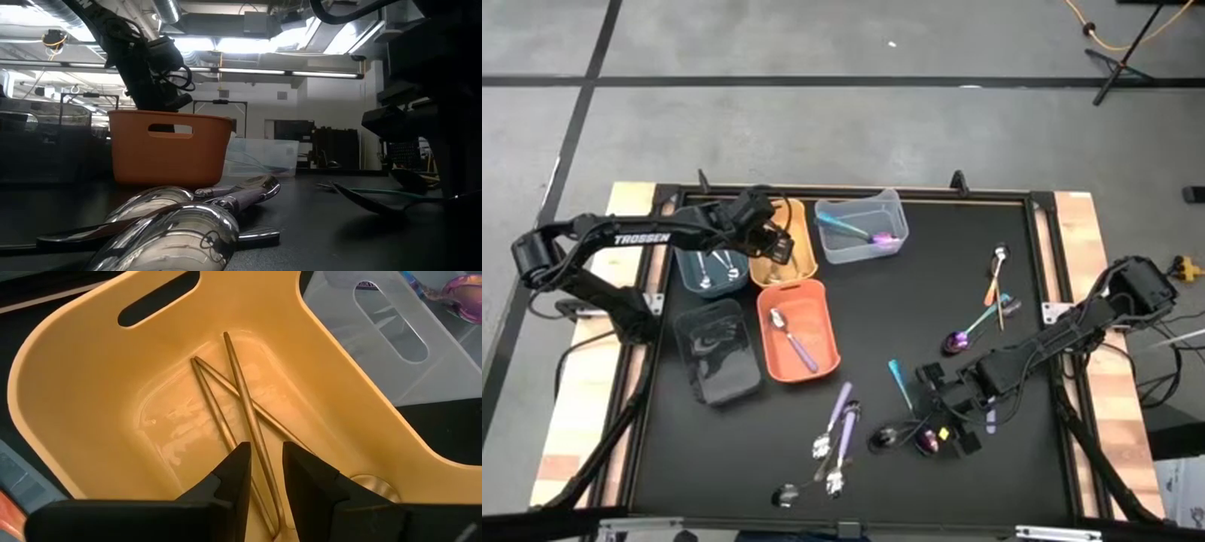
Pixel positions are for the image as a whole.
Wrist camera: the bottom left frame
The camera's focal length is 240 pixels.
**Side of the yellow bin seen at (68, 384) with respect to the end effector: left or right?**
left

